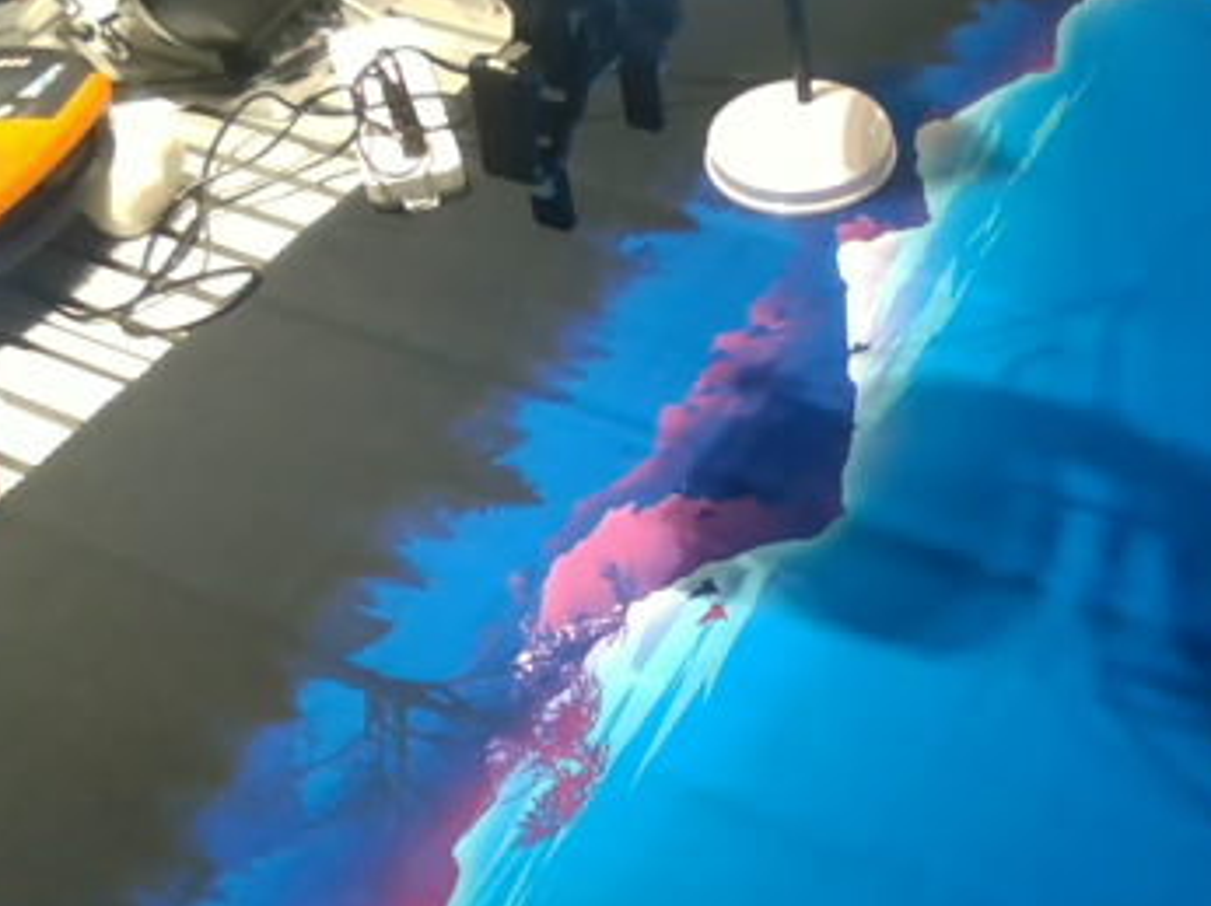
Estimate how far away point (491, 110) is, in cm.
73.5
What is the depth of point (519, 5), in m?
0.73
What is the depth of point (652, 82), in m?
0.83
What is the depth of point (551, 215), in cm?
78.9
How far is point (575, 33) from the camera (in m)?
0.75
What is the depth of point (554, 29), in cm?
73.4
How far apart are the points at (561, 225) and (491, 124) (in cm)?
7.6
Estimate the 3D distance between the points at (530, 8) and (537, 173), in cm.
7.4
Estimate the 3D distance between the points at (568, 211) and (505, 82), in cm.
8.8
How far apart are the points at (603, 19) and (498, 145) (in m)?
0.08
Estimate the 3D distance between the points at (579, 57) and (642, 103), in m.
0.10
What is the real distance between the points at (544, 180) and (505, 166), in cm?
2.4
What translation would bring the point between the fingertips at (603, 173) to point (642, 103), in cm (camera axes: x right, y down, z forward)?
1.9, -4.0, 1.3
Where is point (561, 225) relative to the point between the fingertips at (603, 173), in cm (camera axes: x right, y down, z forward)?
-1.7, 3.3, -3.2
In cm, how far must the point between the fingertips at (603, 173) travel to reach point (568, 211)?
5.0
